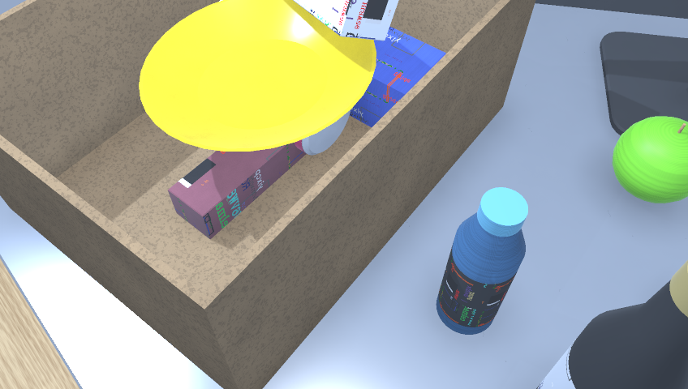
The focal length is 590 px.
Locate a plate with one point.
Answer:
(252, 75)

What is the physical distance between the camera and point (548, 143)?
605 millimetres

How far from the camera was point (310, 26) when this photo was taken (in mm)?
524

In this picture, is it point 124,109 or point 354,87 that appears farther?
point 124,109

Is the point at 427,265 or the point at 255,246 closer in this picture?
the point at 255,246

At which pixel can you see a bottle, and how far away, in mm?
(483,262), 397 mm

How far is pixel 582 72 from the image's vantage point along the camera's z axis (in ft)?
2.19

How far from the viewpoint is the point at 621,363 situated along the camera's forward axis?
0.30 metres

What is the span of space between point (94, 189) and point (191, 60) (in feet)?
0.53

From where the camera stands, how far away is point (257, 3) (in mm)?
535

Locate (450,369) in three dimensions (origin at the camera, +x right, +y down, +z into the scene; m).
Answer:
(0.083, 0.137, 0.465)

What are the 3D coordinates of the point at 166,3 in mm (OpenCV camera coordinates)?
(-171, -185, 574)

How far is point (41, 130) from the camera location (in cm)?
53.1

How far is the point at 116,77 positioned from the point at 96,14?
0.07 meters

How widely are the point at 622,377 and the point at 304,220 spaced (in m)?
0.19

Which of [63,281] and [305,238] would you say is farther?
[63,281]

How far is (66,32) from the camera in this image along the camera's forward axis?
50.1cm

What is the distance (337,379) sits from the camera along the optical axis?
18.10 inches

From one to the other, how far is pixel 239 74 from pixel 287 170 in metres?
0.11
